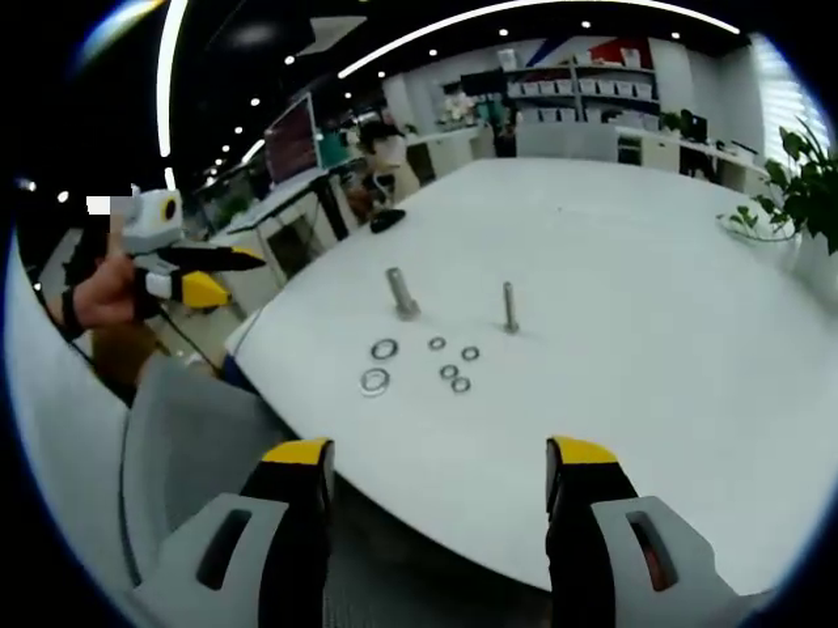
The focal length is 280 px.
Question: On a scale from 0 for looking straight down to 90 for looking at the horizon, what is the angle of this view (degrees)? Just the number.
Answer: 53

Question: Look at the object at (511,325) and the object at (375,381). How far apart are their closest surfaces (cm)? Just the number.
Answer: 14

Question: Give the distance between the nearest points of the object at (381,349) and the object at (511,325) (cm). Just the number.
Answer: 13

